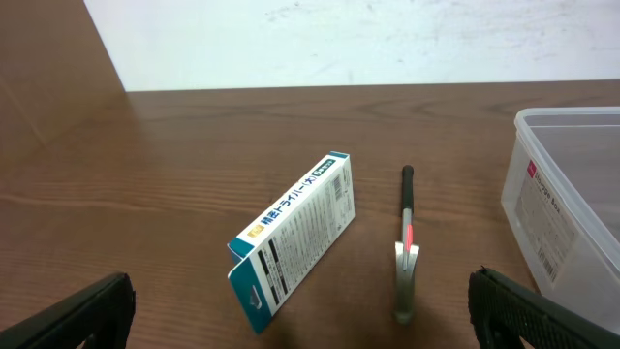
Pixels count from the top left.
the box at x=278, y=247 offset from gripper (L/R) - 2.4 cm left
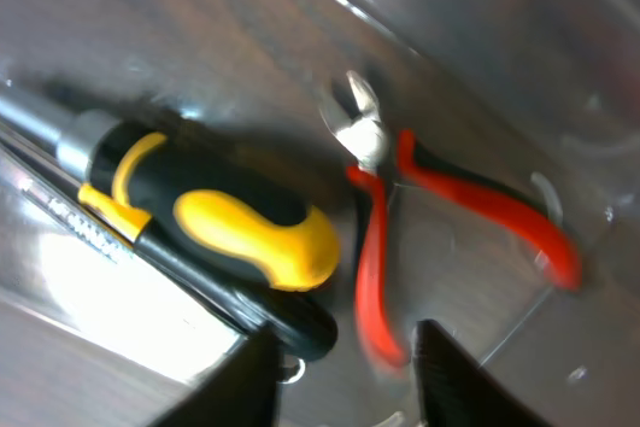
the pliers offset from gripper (L/R) - 4.6 cm right
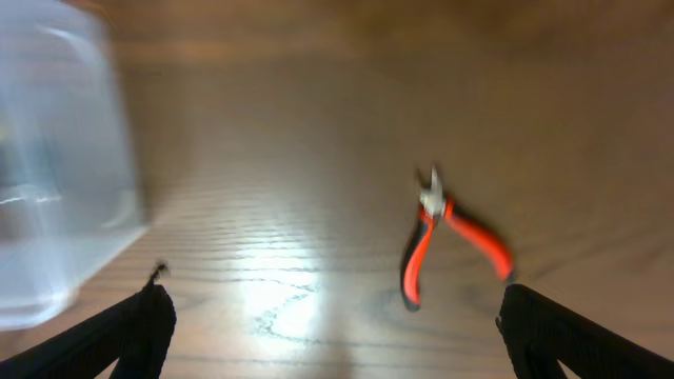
the container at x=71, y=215 offset from gripper (L/R) - 21.3 cm left
